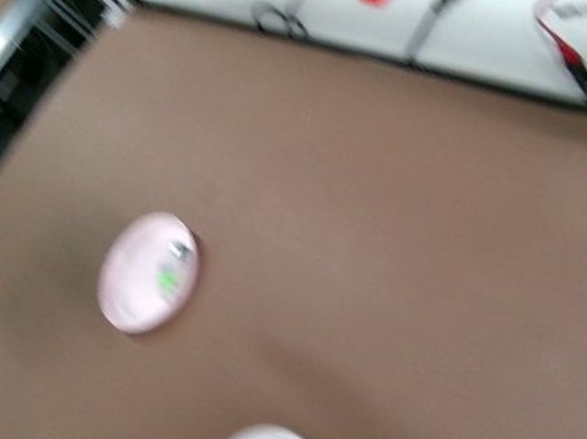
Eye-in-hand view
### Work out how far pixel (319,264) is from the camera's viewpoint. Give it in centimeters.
67 centimeters.

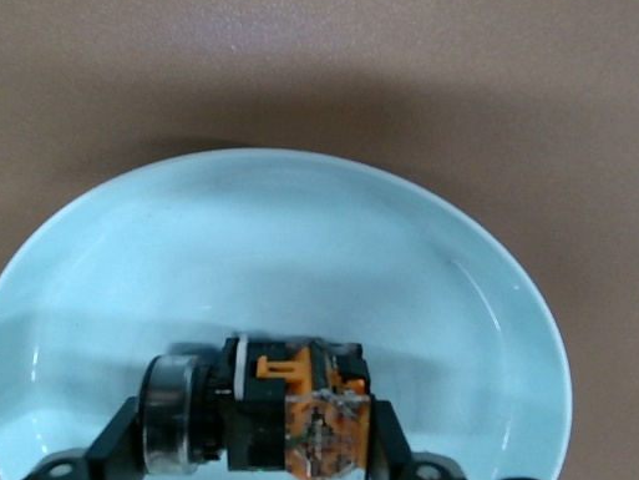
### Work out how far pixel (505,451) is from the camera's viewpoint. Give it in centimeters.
16 centimeters.

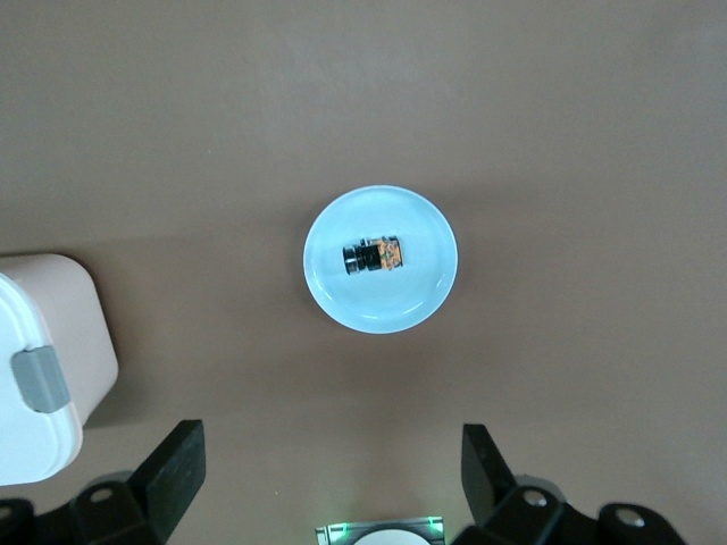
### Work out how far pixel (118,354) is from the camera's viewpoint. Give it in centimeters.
58 centimeters.

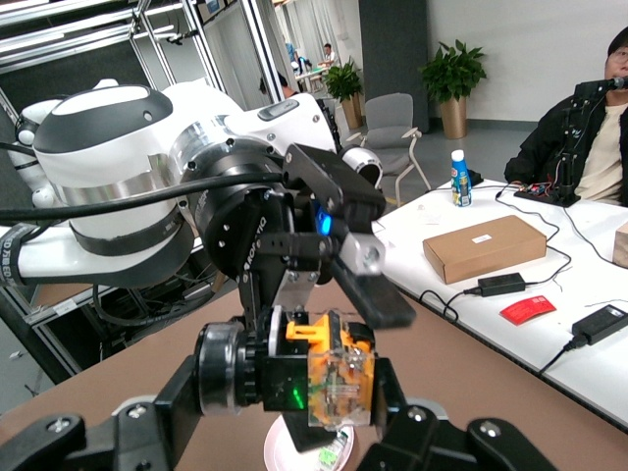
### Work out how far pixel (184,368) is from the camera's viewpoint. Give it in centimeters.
14 centimeters.

